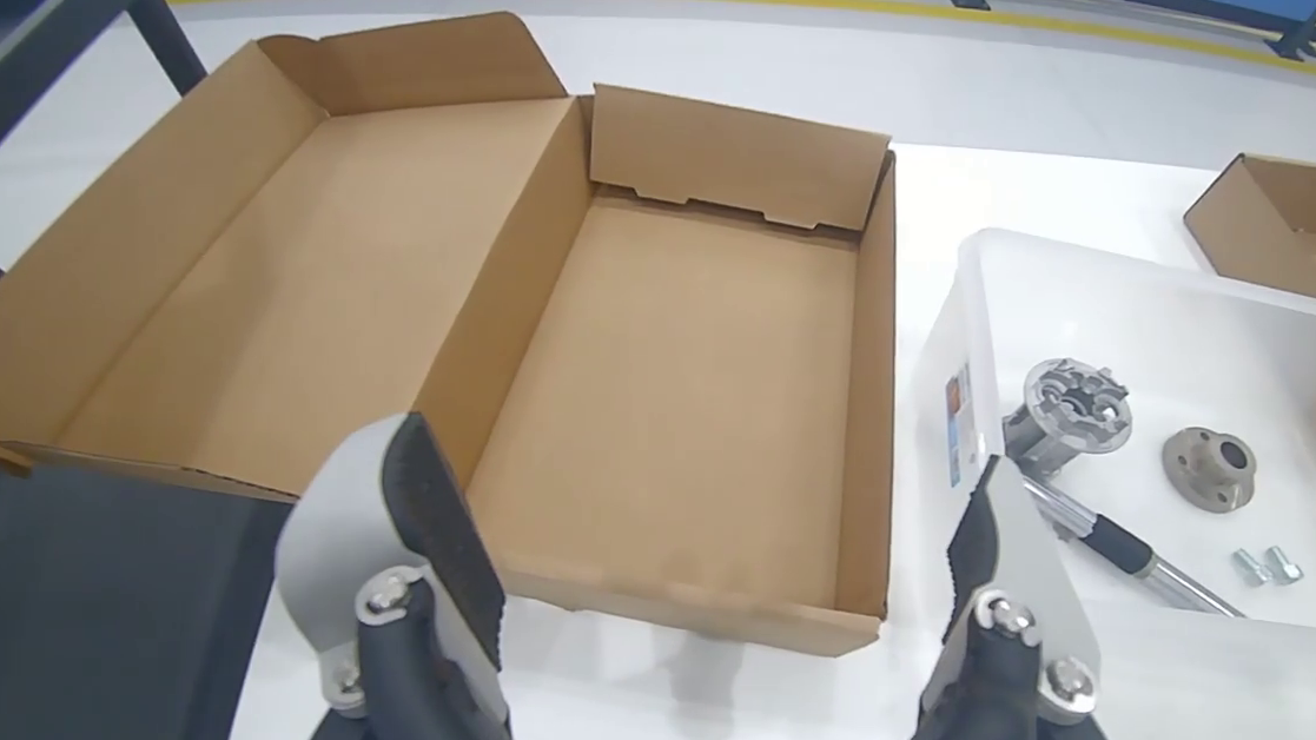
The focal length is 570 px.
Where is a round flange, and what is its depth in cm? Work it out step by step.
Pixel: (1211, 468)
Edges: (1162, 457), (1254, 483)
Span in the image = √((1254 − 1162)² + (483 − 457)²) = 96 px
Real span ≈ 5.4 cm
Distance = focal length × real span ÷ span in the image = 570 × 5.4 ÷ 96 = 32.1 cm
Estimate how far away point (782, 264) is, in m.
0.39
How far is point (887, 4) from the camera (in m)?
1.69
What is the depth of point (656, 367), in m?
0.34
